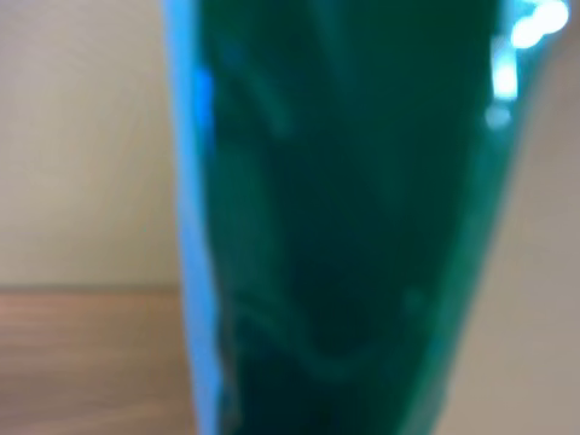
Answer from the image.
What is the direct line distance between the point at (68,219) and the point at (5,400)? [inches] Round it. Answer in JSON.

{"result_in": 5}

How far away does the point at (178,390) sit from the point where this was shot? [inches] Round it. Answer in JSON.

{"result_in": 13}

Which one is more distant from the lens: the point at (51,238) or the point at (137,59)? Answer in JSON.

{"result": "point at (51,238)"}

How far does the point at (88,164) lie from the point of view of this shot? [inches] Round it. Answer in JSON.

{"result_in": 10}

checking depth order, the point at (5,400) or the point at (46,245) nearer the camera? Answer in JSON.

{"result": "point at (5,400)"}

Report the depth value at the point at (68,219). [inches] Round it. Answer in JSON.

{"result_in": 11}

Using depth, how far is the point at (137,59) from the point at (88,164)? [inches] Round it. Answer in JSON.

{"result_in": 3}

